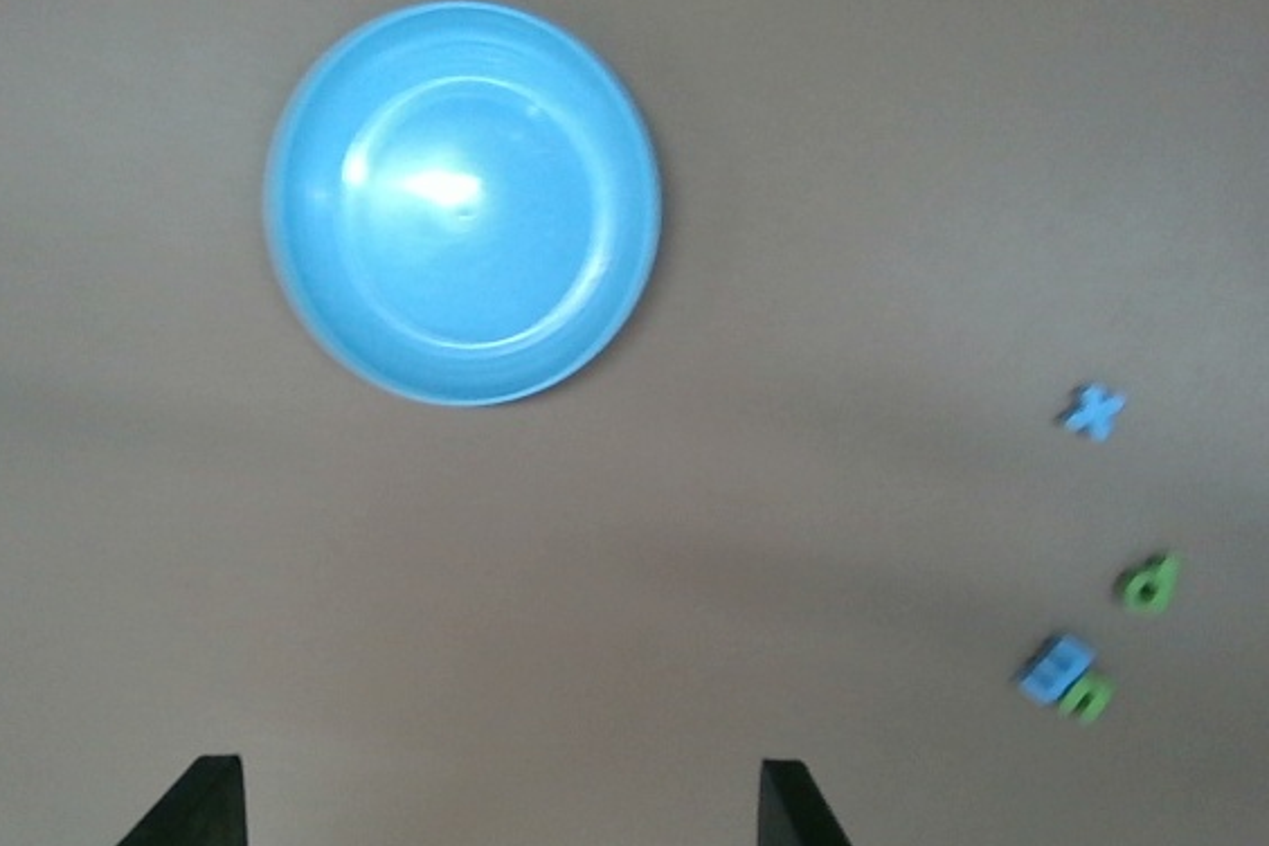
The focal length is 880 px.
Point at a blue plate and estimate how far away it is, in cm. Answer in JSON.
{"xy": [462, 187], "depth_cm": 46.0}
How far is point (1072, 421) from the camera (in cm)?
47.7
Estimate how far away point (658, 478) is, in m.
0.499
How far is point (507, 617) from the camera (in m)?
0.524
